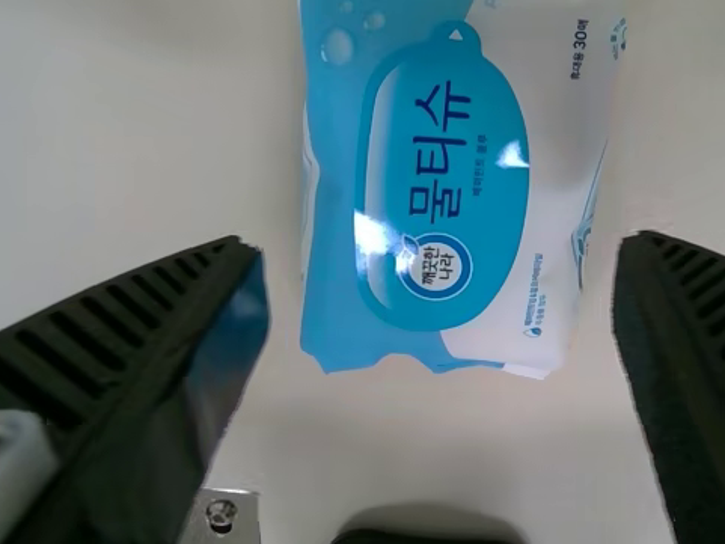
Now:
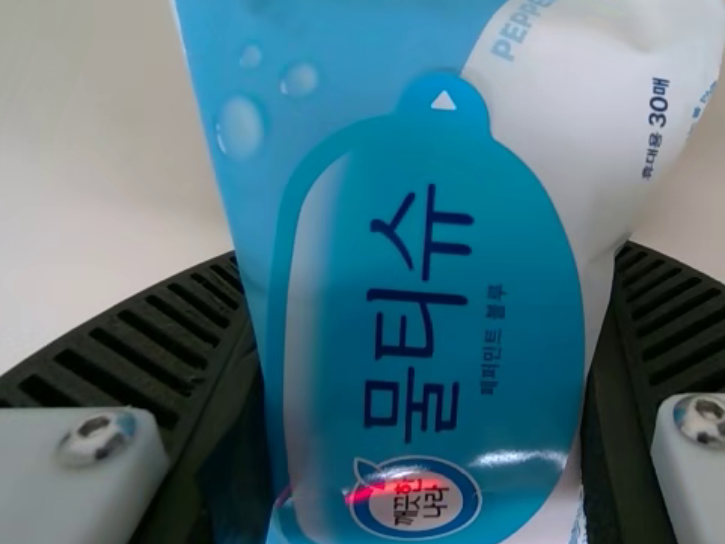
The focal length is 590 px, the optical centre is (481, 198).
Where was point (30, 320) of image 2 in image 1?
[71, 130]
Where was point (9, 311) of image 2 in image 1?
[52, 124]
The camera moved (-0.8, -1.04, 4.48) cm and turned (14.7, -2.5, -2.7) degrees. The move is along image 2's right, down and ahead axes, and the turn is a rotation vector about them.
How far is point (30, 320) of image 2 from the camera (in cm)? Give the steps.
Same point in image 1: (71, 130)
Lens distortion: small
Corrected for the turn = (71, 130) rotated by (-14.7, 2.5, 2.7) degrees = (108, 264)
Shift in x = 108 - 30 = 78 px
Pixels from centre = 108 - 481 = -373 px
Depth = (focal length × move right - pixels from centre × move ahead) / shift = (590 × (-0.8) - (-373) × 4.48) / 78 = (-472 - (-1671.04)) / 78 = 1199.04 / 78 = 15.4 cm
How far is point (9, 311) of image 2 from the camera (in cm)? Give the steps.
Same point in image 1: (52, 124)
Lens distortion: small
Corrected for the turn = (52, 124) rotated by (-14.7, 2.5, 2.7) degrees = (92, 257)
Shift in x = 92 - 9 = 83 px
Pixels from centre = 92 - 481 = -389 px
Depth = (focal length × move right - pixels from centre × move ahead) / shift = (590 × (-0.8) - (-389) × 4.48) / 83 = (-472 - (-1742.72)) / 83 = 1270.72 / 83 = 15.3 cm
